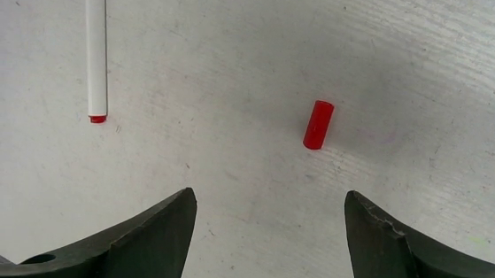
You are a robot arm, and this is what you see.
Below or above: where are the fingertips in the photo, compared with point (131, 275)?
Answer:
Above
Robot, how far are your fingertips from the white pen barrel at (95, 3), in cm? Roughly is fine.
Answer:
Approximately 21 cm
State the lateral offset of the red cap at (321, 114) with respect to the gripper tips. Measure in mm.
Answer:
30 mm to the right
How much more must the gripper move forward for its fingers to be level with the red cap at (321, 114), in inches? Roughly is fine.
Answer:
Approximately 3 in
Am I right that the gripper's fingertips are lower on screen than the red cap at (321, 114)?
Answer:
Yes
